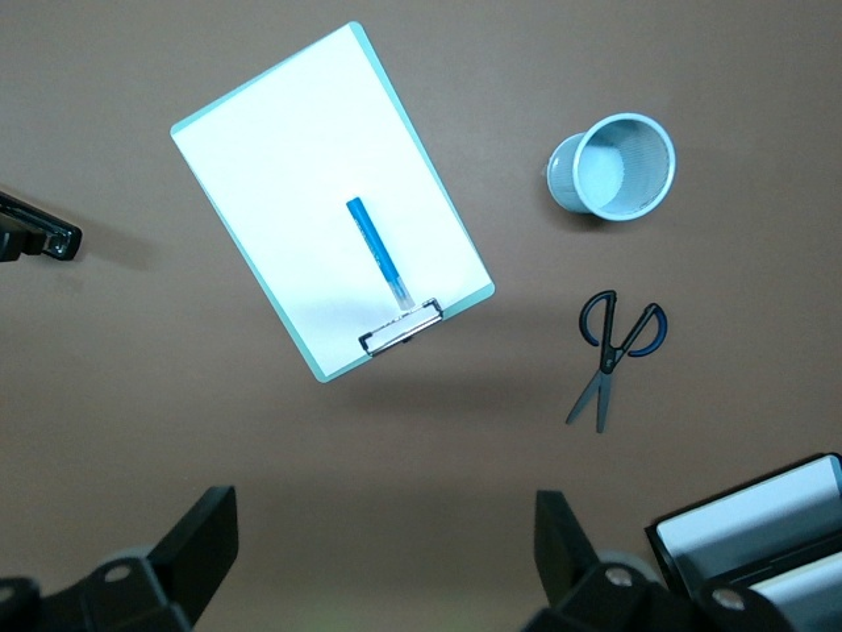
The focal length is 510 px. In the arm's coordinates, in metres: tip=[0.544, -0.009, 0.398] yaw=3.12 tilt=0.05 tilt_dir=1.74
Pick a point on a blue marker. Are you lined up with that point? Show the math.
Blue marker: at (358, 211)
Spot straight below the gripper: (407, 314)
Error right in the image ≈ -0.047 m
Error up in the image ≈ 0.110 m
Image right, in the arm's axes = (cos(yaw), sin(yaw)) = (cos(3.12), sin(3.12)) = (-1.000, 0.022)
Image up, in the arm's axes = (-sin(yaw), cos(yaw)) = (-0.022, -1.000)
Move = error right · image right + error up · image up = -0.047 · (-1.000, 0.022) + 0.110 · (-0.022, -1.000) = (0.045, -0.111) m
Target = tip + move = (0.544, -0.009) + (0.045, -0.111) = (0.589, -0.120) m
Distance to move = √(0.045² + (-0.111)²) = 0.120 m
Lined up (within 0.02 m)? 0.120 ≥ 0.02, so no
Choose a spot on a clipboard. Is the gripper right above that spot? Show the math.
Clipboard: at (317, 134)
Spot straight below the gripper: (407, 314)
Error right in the image ≈ -0.088 m
Error up in the image ≈ 0.188 m
Image right, in the arm's axes = (cos(yaw), sin(yaw)) = (cos(3.12), sin(3.12)) = (-1.000, 0.022)
Image up, in the arm's axes = (-sin(yaw), cos(yaw)) = (-0.022, -1.000)
Move = error right · image right + error up · image up = -0.088 · (-1.000, 0.022) + 0.188 · (-0.022, -1.000) = (0.084, -0.190) m
Target = tip + move = (0.544, -0.009) + (0.084, -0.190) = (0.628, -0.199) m
Distance to move = √(0.084² + (-0.190)²) = 0.208 m
Lined up (within 0.02 m)? 0.208 ≥ 0.02, so no
